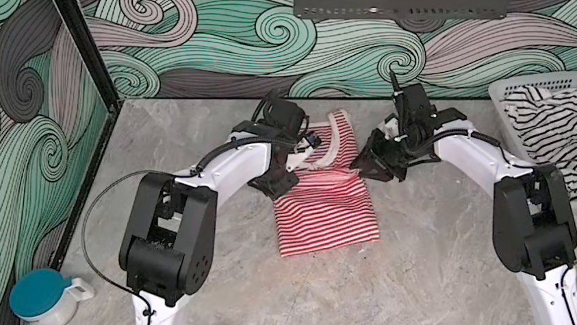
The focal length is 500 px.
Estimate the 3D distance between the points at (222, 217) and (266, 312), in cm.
22.5
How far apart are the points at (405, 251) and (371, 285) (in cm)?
10.0
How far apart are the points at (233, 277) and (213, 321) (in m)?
0.088
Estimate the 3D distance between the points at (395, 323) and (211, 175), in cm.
46.9
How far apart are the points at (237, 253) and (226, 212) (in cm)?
9.8
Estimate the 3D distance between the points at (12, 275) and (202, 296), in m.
0.338
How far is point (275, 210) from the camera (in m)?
1.023
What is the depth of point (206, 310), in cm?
89.8
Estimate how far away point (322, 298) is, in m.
0.912
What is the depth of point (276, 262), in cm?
96.1
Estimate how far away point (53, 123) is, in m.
1.024
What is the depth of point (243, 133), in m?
0.749
